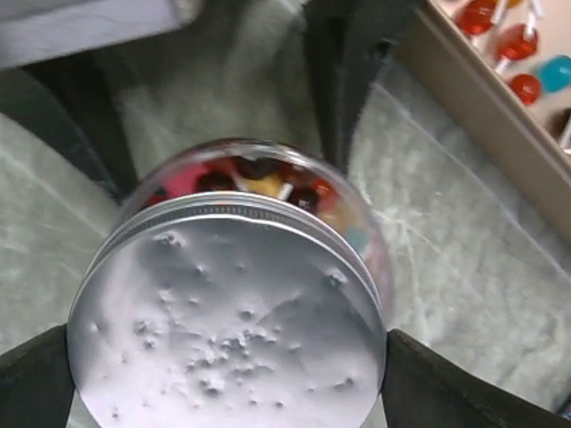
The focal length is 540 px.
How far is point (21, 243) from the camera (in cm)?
24.5
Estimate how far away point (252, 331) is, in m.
0.132
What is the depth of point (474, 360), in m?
0.264
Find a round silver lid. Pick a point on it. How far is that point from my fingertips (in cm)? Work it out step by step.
Where the fingertips would meet: at (225, 342), depth ≈ 14.9 cm
Round silver lid: at (226, 333), depth ≈ 13.3 cm
Ahead = object depth − fingertip depth = 13.3 − 14.9 = -1.6 cm
Right of the fingertips ≈ 0.1 cm
Down from the fingertips ≈ -0.4 cm
Distance = √(ahead² + right² + down²) = √((-1.6)² + 0.1² + (-0.4)²) = 1.7 cm
